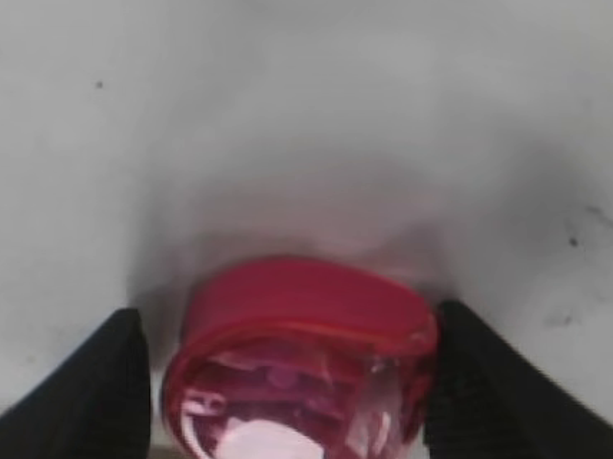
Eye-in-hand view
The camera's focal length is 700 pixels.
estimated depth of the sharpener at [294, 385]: 0.11 meters.
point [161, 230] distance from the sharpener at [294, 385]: 0.03 meters.
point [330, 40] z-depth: 0.10 meters.
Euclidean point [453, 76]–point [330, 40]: 0.02 meters.
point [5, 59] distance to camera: 0.10 meters.
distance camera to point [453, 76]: 0.10 meters.
